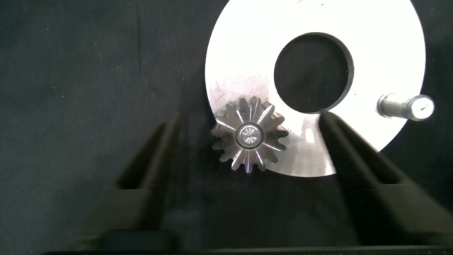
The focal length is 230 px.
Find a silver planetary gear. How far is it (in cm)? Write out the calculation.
Position in the image: (249, 130)
Edges: (219, 137), (287, 131)
Apparent span = √((287 − 219)² + (137 − 131)²) = 68 px
Actual span ≈ 3.5 cm
Distance from the camera = focal length × actual span ÷ apparent span = 230 × 3.5 ÷ 68 = 11.8 cm
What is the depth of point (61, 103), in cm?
15.8
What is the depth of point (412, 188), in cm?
7.4
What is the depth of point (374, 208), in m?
0.07
